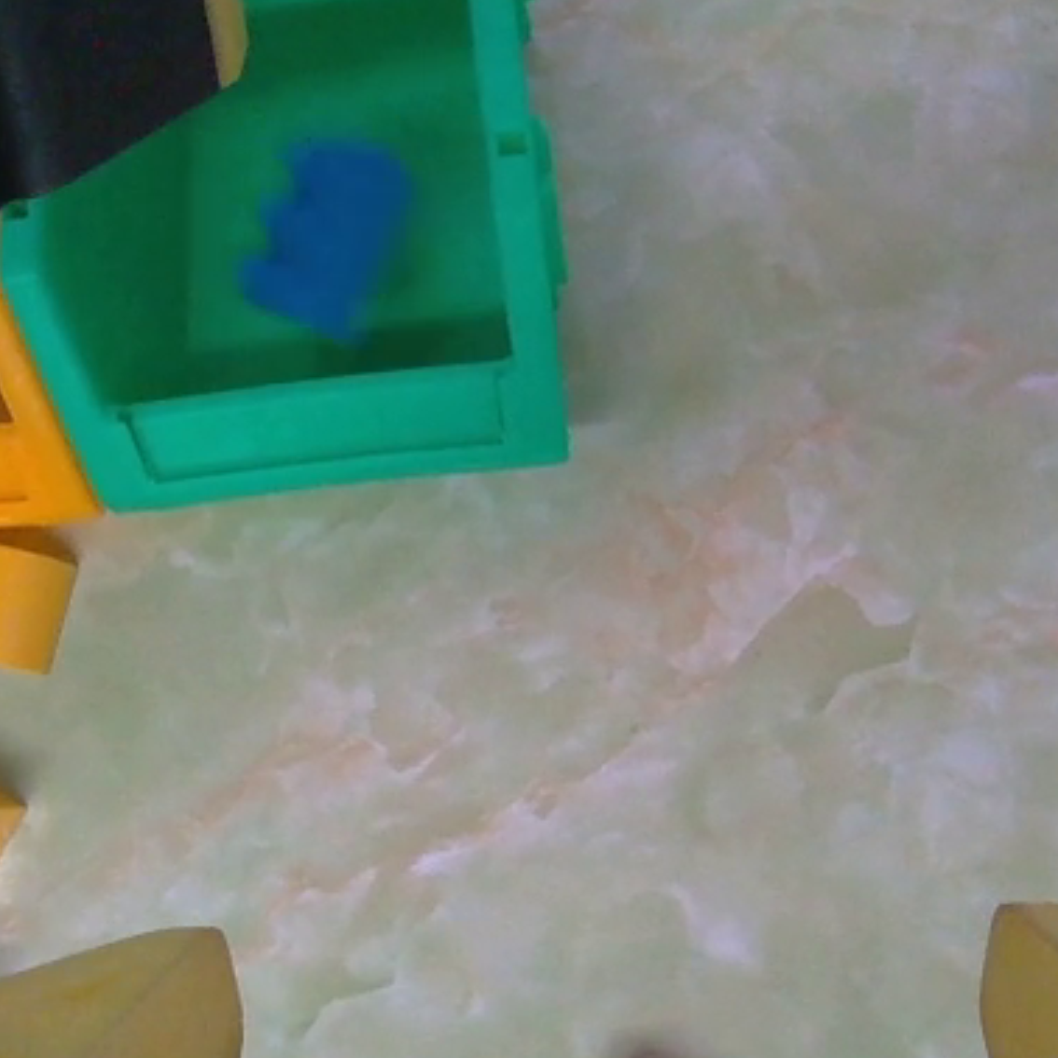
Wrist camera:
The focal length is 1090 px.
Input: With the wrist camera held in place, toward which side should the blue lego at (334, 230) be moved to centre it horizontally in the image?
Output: Right.
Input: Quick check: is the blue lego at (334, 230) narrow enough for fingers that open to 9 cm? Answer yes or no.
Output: Yes.
